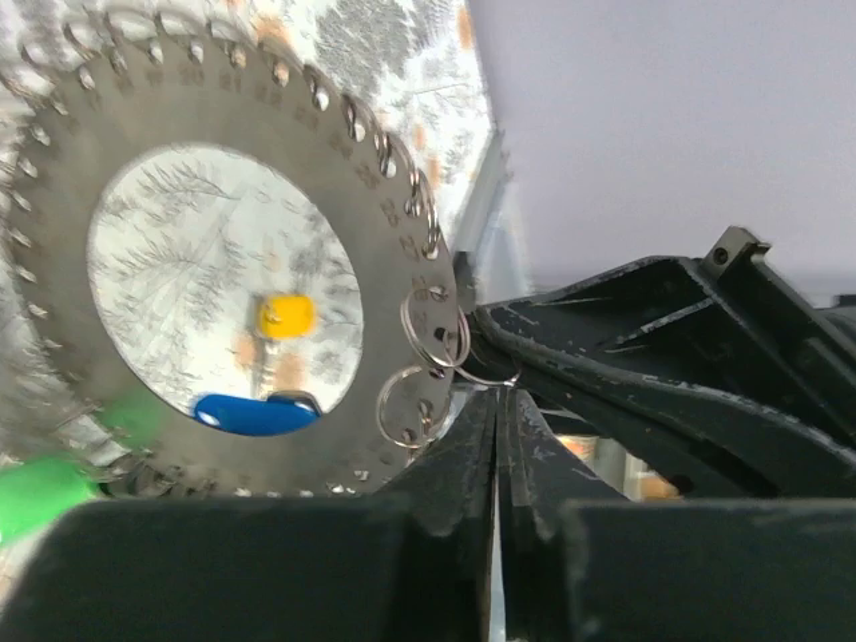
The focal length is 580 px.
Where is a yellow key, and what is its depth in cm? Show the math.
Position in the image: (285, 320)
Endpoints: (286, 296), (286, 339)
Apparent size = 339 − 296 = 43 px
Real size ≈ 2.3 cm
Depth = focal length × real size / apparent size = 580 × 2.3 / 43 = 31.0 cm
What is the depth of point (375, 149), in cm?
14.2
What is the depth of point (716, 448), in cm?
17.0
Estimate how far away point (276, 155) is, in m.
0.147
